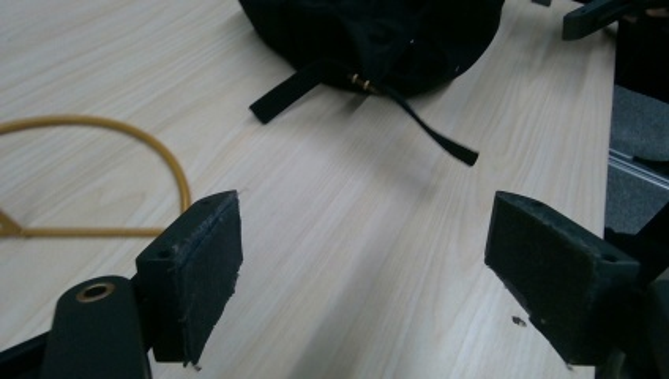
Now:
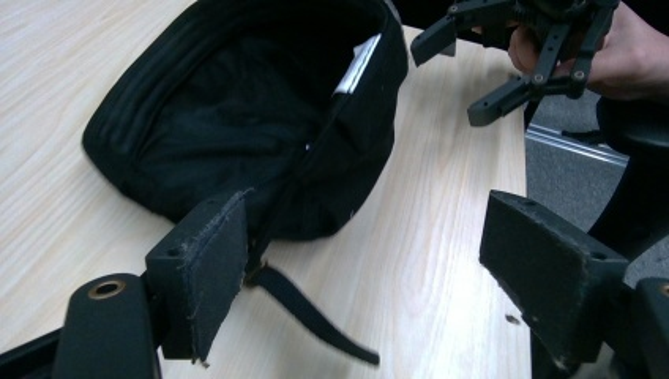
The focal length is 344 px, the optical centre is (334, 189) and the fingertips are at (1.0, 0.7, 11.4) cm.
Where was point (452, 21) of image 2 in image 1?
out of view
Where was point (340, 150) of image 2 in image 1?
out of view
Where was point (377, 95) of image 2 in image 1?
out of view
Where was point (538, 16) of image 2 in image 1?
out of view
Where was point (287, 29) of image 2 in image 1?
out of view
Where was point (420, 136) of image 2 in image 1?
[511, 55]
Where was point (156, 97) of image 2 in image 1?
out of view
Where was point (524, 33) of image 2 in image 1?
out of view
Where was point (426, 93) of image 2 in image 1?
[519, 28]
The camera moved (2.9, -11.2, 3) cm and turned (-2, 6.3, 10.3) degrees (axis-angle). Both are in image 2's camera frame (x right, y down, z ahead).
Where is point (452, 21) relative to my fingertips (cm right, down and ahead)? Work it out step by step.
Same point in image 1: out of view, so can't triangulate
Estimated depth ≈ 27.1 cm
Right of the camera ≈ 9.3 cm
Down from the camera ≈ -13.4 cm
From the fingertips = (right, down, depth) - fingertips = (9.3, -13.4, 27.1) - (1.0, 0.7, 11.4) = (8.3, -14.1, 15.7) cm
Would the fingertips close on that exact spot? no
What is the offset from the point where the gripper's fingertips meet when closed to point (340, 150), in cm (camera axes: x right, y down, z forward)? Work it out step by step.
Same point in image 1: out of view, so can't triangulate
Estimated depth ≈ 16.6 cm
Right of the camera = (x - centre x) * depth / focal length = (340 - 334) * 16.6 / 344 = 0.3 cm
Down from the camera = (y - centre y) * depth / focal length = (150 - 189) * 16.6 / 344 = -1.9 cm
From the fingertips = (right, down, depth) - fingertips = (0.3, -1.9, 16.6) - (1.0, 0.7, 11.4) = (-0.7, -2.6, 5.2) cm
Would the fingertips close on that exact spot? no
